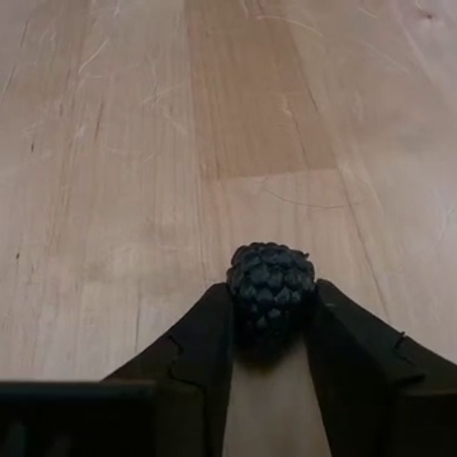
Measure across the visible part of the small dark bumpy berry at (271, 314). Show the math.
Real size: about 2.9 cm
Opposite edges: (271, 243), (271, 361)
Apparent size = 361 - 243 = 118 px
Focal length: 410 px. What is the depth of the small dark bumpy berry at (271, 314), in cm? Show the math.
Distance = focal length * real size / apparent size = 410 * 2.9 / 118 = 10.1 cm
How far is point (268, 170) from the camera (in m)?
0.14
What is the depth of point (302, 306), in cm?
9.7
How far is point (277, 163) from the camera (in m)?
0.14
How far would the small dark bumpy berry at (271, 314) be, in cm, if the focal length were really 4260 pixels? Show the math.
Distance = focal length * real size / apparent size = 4260 * 2.9 / 118 = 104.7 cm
